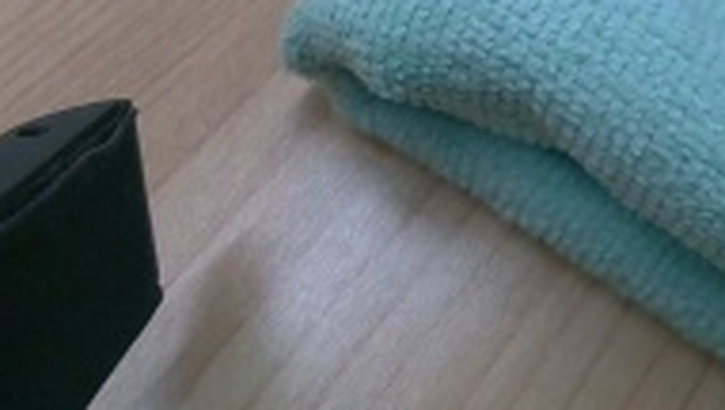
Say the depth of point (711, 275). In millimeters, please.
96
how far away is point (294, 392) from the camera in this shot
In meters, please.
0.114
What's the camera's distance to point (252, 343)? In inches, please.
4.6
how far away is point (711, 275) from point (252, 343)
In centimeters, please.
6.1
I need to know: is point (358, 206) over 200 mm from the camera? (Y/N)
N
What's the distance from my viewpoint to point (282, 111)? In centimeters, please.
12.6
